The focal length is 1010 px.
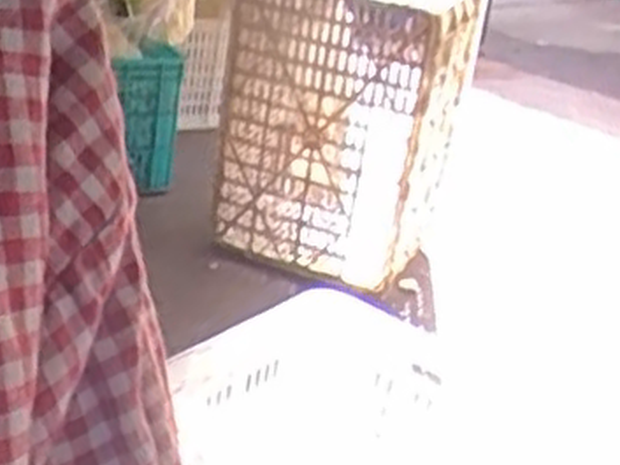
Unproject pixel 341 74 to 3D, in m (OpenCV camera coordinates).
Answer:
(0.048, -0.239, 1.533)

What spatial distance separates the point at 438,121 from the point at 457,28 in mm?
150

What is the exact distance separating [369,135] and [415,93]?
95 millimetres

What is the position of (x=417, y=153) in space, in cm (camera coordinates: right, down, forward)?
(16.4, -12.1, 155.7)

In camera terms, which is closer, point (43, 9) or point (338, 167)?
point (43, 9)

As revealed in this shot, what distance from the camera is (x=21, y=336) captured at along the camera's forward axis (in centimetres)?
17.0

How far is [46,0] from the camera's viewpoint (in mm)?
184

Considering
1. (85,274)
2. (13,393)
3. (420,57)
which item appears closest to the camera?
(13,393)

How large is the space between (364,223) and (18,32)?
139.9cm

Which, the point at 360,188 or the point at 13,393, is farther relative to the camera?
the point at 360,188

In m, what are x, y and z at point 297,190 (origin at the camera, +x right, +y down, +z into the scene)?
(-0.020, -0.068, 1.620)

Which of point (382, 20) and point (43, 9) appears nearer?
point (43, 9)

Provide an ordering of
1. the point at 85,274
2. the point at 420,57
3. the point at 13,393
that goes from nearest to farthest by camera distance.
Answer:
the point at 13,393
the point at 85,274
the point at 420,57

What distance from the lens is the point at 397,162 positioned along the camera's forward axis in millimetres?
1554

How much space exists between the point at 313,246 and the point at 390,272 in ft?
0.432

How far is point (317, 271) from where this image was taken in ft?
5.440

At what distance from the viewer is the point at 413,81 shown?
4.958 ft

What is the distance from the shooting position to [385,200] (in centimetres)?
156.3

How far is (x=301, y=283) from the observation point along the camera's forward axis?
5.951 ft

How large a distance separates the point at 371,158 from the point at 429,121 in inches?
4.48

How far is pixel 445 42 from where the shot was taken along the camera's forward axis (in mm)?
1553

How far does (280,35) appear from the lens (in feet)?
5.156

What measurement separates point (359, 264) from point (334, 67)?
1.012 ft
